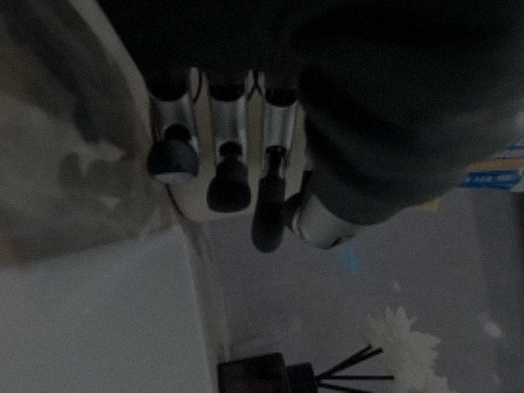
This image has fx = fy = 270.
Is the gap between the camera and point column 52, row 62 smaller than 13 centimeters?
yes
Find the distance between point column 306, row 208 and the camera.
Approximately 10.4 centimeters.
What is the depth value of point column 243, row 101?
About 13.6 centimeters from the camera.
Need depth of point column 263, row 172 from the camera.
Maybe 15.2 centimeters.
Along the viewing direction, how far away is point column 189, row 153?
Its depth is about 11.5 centimeters.
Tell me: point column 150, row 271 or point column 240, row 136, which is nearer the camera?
Point column 150, row 271, I think.
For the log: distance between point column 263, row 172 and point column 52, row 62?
Around 9.6 centimeters.
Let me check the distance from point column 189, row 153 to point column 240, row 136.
Close to 3.9 centimeters.
